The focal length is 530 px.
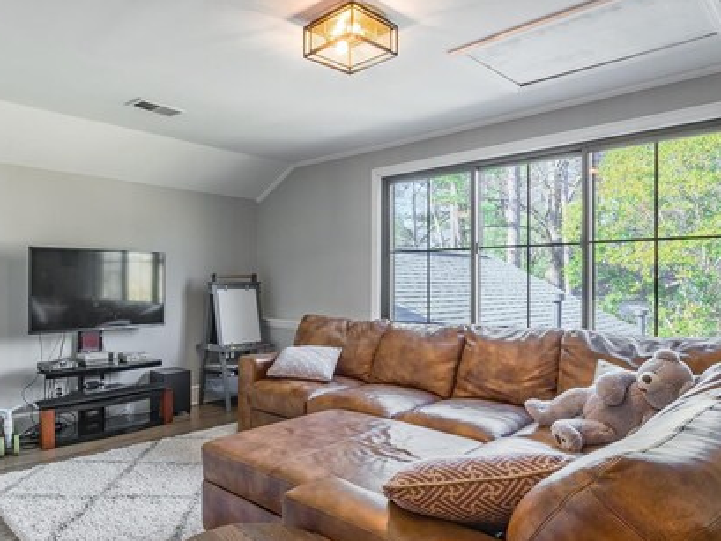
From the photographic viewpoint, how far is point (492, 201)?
425cm

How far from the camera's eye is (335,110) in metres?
3.85

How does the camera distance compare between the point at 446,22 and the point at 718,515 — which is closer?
the point at 718,515

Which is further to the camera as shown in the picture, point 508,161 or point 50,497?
point 508,161

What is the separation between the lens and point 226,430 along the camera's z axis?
14.0 ft

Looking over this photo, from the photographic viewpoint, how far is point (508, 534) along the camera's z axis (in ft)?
3.54

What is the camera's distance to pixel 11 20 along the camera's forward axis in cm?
240

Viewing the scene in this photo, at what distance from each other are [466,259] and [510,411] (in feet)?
5.06

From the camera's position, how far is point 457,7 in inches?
97.4

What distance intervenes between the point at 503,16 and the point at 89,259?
3.58 m

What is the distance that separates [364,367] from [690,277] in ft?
7.16

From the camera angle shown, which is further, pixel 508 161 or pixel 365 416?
pixel 508 161

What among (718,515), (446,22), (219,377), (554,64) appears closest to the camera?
(718,515)

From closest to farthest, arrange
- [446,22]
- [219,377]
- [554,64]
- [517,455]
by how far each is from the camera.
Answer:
[517,455] → [446,22] → [554,64] → [219,377]

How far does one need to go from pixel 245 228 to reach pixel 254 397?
8.39 feet

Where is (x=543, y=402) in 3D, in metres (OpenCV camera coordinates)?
(0.99, 0.73, 2.96)

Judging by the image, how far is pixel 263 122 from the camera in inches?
161

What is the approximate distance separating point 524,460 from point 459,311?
3155 millimetres

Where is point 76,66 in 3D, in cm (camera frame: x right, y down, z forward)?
(-160, -114, 293)

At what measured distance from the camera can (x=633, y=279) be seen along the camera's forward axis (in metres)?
3.58

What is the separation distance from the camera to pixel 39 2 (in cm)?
226

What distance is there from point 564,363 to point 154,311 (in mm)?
3466

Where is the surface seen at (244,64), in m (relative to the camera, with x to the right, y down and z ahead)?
(-0.66, -1.14, 2.99)
